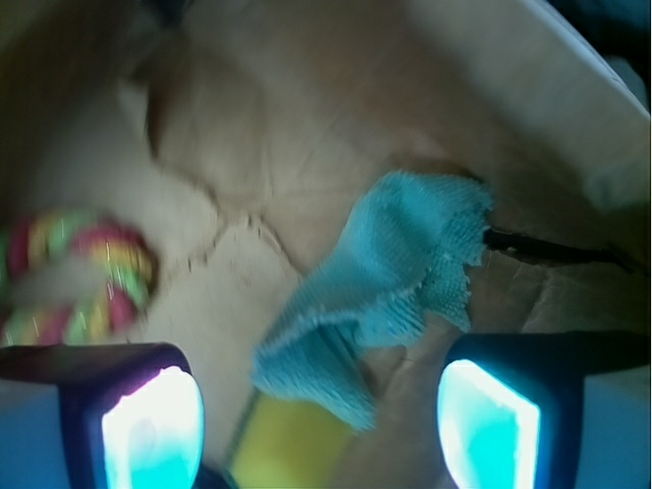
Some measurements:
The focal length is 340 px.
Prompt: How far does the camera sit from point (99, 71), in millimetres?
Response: around 157 millimetres

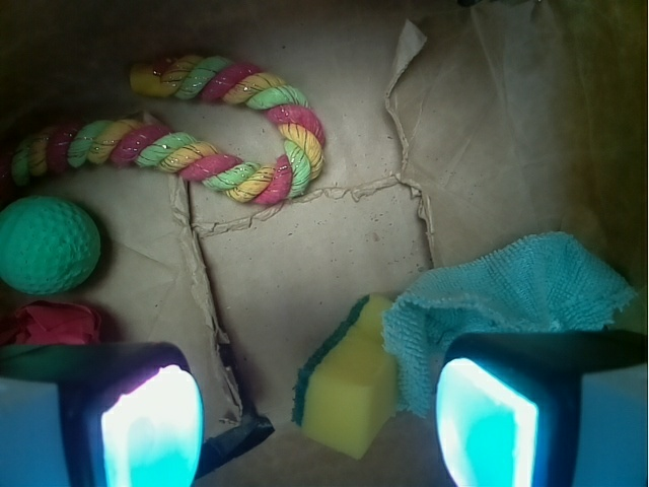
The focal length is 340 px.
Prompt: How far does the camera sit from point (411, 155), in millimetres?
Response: around 157 millimetres

